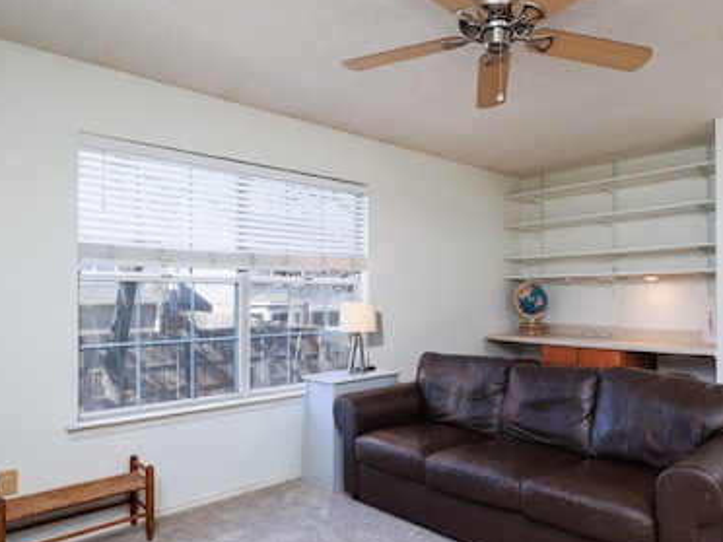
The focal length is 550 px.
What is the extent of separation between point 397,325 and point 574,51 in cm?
271

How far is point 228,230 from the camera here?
3655mm

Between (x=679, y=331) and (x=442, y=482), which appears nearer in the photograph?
(x=442, y=482)

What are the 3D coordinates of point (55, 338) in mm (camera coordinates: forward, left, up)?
(3046, 1493, -353)

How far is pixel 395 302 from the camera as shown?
4385mm

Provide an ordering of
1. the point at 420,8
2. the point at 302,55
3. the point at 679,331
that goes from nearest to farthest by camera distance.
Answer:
the point at 420,8
the point at 302,55
the point at 679,331

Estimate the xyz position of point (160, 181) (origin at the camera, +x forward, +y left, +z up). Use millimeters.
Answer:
(3432, 1113, 502)

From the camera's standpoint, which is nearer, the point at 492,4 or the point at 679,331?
the point at 492,4

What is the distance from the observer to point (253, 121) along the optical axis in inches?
148

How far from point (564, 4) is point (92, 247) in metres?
2.61

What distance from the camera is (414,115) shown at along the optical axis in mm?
3719

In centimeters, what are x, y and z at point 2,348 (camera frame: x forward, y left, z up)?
(293, 166, -38)

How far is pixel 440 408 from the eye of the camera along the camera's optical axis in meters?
3.42

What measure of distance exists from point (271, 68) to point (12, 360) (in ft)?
6.32

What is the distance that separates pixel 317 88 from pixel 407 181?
54.9 inches

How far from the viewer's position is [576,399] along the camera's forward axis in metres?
2.74

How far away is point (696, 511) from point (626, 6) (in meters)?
2.01

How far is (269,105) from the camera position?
12.2ft

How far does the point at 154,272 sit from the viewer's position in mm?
3407

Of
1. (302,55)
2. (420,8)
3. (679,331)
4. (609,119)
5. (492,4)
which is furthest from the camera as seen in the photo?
(679,331)

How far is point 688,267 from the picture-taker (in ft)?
13.5

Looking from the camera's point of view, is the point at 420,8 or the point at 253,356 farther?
the point at 253,356

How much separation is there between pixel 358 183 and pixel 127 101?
1566mm
